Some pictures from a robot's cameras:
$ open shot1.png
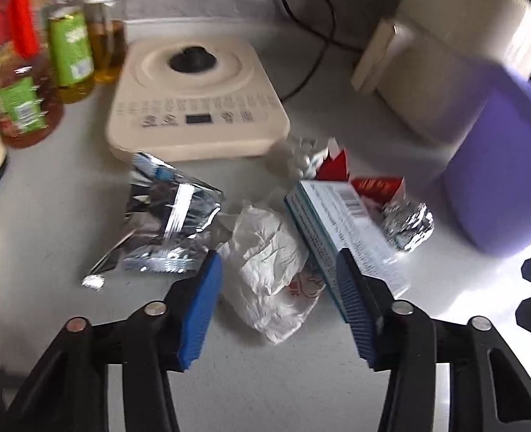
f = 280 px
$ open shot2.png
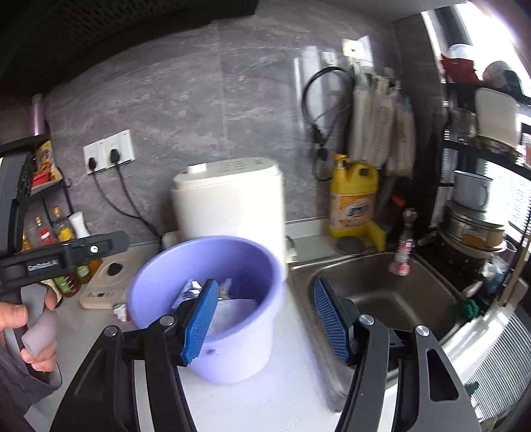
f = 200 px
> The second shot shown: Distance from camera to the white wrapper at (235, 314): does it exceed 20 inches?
no
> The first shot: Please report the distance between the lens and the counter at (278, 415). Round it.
~6 inches
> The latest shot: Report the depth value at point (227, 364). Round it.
~8 inches
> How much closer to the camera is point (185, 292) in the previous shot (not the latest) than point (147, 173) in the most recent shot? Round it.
15 inches
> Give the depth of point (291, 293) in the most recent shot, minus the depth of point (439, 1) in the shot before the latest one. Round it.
8 inches
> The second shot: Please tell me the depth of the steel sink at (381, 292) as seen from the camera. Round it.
~21 inches
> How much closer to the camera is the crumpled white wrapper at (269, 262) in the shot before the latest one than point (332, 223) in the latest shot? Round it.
15 inches
